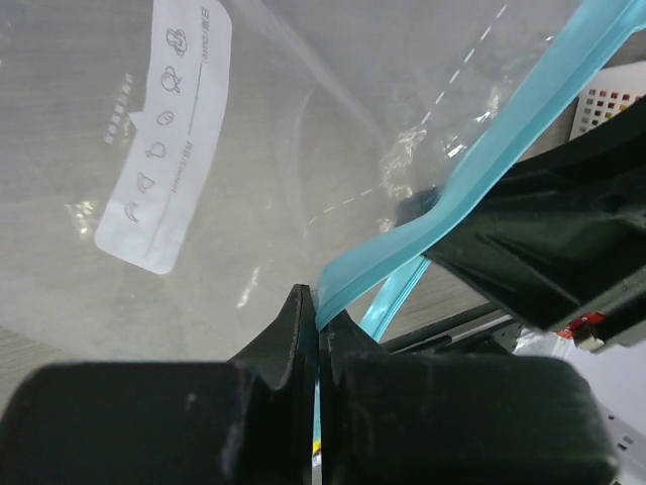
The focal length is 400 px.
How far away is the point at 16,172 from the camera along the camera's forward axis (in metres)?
0.229

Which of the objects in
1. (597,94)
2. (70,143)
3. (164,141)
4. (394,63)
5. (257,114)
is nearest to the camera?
(70,143)

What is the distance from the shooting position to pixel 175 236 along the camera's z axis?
292 millimetres

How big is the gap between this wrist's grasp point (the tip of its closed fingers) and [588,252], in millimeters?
106

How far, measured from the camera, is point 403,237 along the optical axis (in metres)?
0.160

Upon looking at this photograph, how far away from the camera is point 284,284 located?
0.363 metres

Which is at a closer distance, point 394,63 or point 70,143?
point 70,143

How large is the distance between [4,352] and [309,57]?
294mm

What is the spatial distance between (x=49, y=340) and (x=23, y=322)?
22 millimetres

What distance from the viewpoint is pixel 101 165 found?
249 mm

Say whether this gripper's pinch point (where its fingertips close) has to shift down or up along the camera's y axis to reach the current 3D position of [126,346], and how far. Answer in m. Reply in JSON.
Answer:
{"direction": "down", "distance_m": 0.061}

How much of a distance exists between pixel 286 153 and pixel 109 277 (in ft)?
0.519

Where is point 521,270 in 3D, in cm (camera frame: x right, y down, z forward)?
(8.2, 1.1, 16.4)

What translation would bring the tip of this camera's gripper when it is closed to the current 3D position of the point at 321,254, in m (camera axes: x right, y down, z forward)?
(0.001, -0.010, 0.220)

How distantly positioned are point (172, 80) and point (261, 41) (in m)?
0.066

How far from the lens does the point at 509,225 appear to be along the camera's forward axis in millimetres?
151

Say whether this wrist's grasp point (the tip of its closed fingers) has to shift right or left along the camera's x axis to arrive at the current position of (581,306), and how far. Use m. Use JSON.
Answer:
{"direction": "right", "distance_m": 0.104}

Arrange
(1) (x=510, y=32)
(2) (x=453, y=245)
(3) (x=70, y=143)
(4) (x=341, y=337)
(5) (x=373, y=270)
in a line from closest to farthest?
(4) (x=341, y=337)
(5) (x=373, y=270)
(2) (x=453, y=245)
(3) (x=70, y=143)
(1) (x=510, y=32)

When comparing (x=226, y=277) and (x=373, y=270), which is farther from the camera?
(x=226, y=277)

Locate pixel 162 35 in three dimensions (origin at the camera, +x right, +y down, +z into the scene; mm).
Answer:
(-98, -126, 237)

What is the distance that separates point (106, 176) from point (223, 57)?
0.356 ft

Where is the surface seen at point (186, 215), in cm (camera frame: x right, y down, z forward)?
(-10.1, -2.1, 29.0)

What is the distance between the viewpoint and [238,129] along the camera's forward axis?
283mm

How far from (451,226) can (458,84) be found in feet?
0.865

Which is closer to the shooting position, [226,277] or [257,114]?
[257,114]

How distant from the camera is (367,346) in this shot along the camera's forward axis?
8.9 cm

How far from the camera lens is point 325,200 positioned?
0.347 m
